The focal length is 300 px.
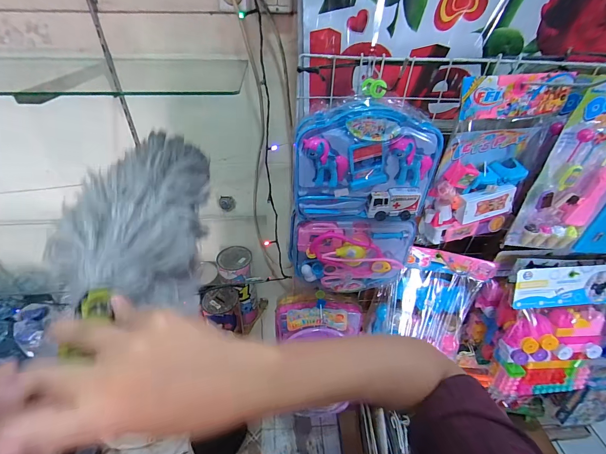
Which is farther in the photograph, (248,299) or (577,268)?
(248,299)

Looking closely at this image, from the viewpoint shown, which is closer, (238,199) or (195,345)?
(195,345)

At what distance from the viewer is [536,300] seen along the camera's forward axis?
22.59 inches

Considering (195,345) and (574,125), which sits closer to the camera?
(195,345)

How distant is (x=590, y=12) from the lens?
46.9 cm

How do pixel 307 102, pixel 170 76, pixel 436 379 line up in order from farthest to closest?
pixel 170 76, pixel 307 102, pixel 436 379

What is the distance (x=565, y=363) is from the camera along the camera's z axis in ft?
1.954

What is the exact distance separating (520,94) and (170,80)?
648 mm

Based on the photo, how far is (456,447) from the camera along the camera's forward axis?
247 mm

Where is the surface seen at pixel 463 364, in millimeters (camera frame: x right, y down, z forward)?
(429, 367, 807)

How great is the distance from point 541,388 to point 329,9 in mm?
803

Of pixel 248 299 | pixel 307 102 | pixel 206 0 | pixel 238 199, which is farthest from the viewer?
pixel 248 299

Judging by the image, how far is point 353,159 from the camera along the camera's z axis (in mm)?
445

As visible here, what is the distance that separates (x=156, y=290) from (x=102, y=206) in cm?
8.6

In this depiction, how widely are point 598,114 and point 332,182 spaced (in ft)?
1.349

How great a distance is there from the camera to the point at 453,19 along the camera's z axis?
18.49 inches

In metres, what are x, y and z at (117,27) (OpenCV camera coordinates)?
(-0.364, -0.391, 0.592)

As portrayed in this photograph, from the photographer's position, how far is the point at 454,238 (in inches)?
21.61

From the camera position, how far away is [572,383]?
0.619m

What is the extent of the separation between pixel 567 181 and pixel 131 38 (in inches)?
33.18

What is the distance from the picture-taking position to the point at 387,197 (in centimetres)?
47.7

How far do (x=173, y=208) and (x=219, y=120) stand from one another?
20.31 inches

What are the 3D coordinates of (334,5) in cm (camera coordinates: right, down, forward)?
(4.6, -32.5, 44.4)
